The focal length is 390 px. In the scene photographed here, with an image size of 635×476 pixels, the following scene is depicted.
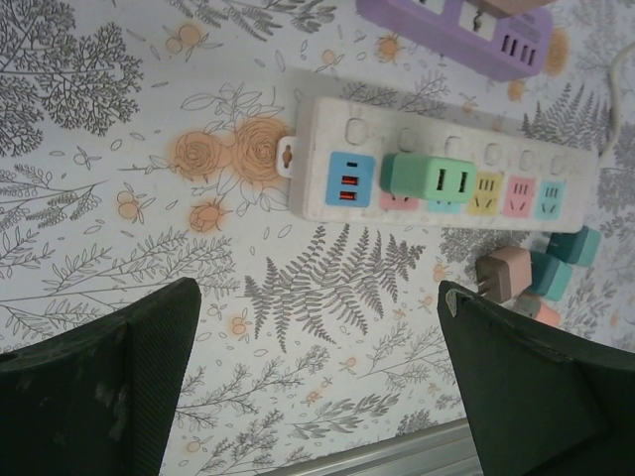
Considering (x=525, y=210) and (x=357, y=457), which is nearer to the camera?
(x=525, y=210)

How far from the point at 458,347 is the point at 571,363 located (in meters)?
0.057

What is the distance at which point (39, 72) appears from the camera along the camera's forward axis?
19.6 centimetres

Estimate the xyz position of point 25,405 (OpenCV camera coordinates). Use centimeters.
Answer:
(-4.7, 2.7, 6.3)

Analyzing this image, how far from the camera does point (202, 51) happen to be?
0.743ft

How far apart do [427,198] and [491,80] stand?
0.170 metres

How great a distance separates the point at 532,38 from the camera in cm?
29.4

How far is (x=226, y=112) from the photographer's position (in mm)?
240

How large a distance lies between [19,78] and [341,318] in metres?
0.254

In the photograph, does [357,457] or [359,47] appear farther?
[357,457]

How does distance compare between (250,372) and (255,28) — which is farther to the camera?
(250,372)

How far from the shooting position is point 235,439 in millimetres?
296

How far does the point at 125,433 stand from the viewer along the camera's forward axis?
0.094 meters

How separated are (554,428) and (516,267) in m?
0.310

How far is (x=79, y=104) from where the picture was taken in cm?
20.7

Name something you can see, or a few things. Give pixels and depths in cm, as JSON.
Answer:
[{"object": "green plug", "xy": [429, 178], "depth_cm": 22.3}, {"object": "white power strip", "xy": [349, 134], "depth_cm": 24.5}]

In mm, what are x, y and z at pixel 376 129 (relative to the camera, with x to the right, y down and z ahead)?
(41, -71, 253)

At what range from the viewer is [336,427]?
338mm
